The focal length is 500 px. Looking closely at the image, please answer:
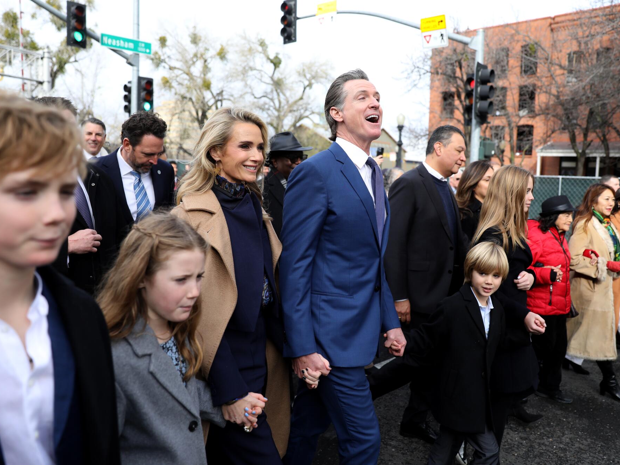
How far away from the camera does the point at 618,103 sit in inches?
795

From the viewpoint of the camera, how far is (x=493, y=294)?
354 centimetres

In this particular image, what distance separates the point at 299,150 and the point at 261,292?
332 cm

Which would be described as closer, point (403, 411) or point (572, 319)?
point (403, 411)

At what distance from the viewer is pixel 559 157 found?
34.9 m

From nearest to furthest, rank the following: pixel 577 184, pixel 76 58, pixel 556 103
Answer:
pixel 577 184, pixel 556 103, pixel 76 58

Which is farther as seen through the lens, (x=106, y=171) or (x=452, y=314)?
(x=106, y=171)

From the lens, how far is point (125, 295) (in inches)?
72.1

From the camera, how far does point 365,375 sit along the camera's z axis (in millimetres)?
2659

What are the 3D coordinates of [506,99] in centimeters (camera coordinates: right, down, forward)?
(1149, -779, 2962)

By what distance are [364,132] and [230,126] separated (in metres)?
0.78

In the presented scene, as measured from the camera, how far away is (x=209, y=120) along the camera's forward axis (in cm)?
257

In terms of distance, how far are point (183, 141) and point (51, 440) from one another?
131ft

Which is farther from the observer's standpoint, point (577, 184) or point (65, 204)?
point (577, 184)

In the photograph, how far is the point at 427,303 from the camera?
12.6ft

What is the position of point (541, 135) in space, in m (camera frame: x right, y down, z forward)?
(14.17, -5.92, 31.07)

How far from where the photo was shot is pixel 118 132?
35486mm

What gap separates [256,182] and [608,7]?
18.3 metres

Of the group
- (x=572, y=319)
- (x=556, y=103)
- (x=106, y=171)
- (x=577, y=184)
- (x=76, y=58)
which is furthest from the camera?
(x=76, y=58)

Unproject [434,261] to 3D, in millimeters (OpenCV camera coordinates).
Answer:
(954, 219, 3883)

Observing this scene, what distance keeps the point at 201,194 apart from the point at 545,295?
3326mm

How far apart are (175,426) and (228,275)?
0.69m

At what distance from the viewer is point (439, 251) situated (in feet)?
12.8
